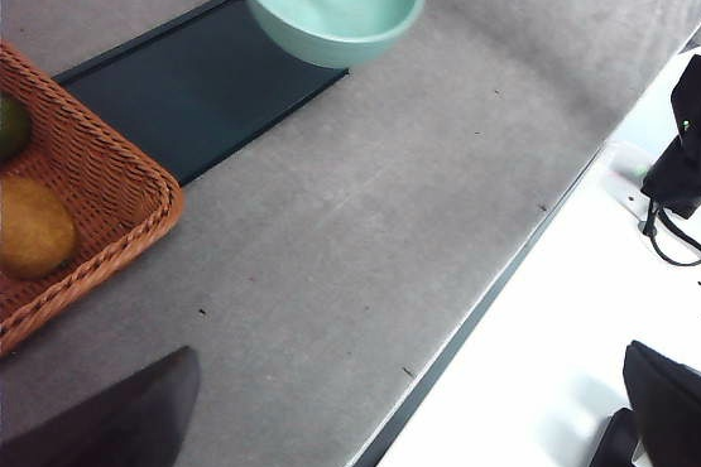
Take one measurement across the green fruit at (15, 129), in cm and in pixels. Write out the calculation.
Actual size ≈ 4.1 cm
Opposite edges: (15, 100), (15, 154)
Size in pixels = 154 - 100 = 54 px
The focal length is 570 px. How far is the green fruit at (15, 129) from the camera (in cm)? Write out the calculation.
Depth = focal length · actual size / size in pixels = 570 · 4.1 / 54 = 43.3 cm
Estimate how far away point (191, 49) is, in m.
0.57
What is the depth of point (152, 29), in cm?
57.9
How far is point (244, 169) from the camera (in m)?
0.51
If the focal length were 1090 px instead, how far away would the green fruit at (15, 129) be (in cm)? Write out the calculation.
Depth = focal length · actual size / size in pixels = 1090 · 4.1 / 54 = 82.8 cm
